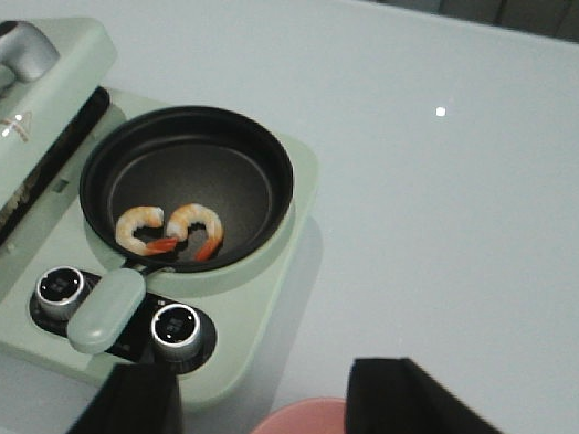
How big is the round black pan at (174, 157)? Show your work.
Actual size ~ 16.3 cm
Opposite edges: (81, 188), (292, 188)
Size in the image = 292 - 81 = 211 px
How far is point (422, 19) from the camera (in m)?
0.692
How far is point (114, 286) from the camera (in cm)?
34.5
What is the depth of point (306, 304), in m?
0.447
